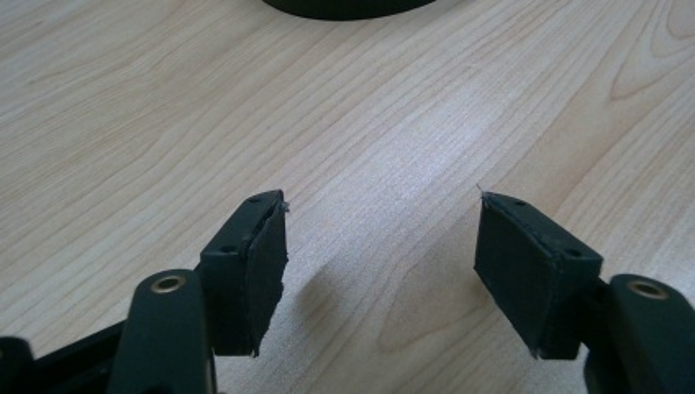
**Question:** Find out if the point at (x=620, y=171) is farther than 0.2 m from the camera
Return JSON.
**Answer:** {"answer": false}

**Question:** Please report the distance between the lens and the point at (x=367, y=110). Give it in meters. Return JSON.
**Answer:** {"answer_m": 0.150}

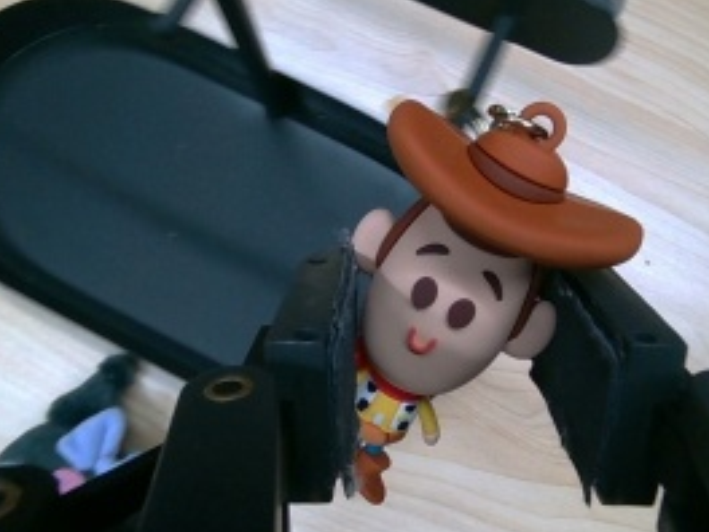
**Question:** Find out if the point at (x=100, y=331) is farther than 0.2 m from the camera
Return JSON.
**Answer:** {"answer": true}

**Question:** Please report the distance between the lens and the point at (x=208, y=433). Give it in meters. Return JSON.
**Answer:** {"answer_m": 0.064}

